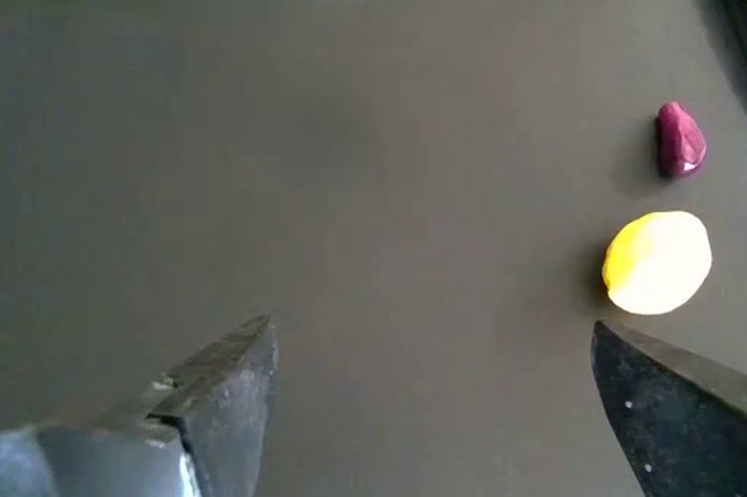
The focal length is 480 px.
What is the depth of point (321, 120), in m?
0.29
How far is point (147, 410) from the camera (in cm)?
6.3
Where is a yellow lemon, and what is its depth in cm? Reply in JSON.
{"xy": [657, 266], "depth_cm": 25.7}
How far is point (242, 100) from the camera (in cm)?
29.1
